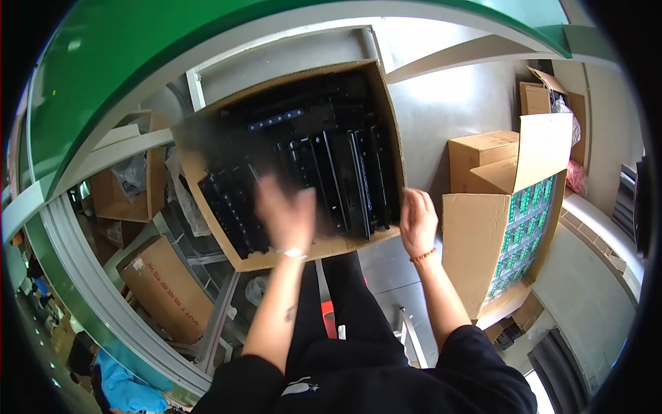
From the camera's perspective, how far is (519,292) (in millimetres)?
803

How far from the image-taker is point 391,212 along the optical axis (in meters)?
0.494

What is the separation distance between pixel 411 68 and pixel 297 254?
22.15 inches

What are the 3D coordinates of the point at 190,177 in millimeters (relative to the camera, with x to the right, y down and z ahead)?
(-319, -73, 413)

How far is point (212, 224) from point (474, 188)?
934mm

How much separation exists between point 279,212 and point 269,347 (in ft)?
0.741

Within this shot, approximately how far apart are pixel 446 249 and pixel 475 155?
405 mm

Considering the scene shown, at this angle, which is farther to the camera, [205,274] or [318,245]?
[205,274]

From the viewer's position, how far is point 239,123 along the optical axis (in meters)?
0.422

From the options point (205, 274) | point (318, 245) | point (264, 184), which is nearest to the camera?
point (264, 184)

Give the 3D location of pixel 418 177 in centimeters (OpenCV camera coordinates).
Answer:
(44.3, -15.3, 96.3)

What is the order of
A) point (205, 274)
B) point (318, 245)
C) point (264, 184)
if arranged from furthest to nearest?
point (205, 274) > point (318, 245) > point (264, 184)

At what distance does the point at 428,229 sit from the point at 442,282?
10.2 cm

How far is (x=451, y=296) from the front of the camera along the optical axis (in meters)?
0.307

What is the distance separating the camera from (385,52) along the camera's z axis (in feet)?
2.052

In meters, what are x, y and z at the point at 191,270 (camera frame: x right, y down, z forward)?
(-0.691, 0.310, 0.875)

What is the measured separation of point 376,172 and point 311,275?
45.7cm

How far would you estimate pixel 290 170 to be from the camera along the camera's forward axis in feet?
1.599

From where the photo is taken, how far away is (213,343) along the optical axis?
1.639ft

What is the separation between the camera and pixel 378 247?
117.4 cm

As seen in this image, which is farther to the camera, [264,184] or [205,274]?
[205,274]

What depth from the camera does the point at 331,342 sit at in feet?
1.494

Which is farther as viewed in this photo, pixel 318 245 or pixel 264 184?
pixel 318 245
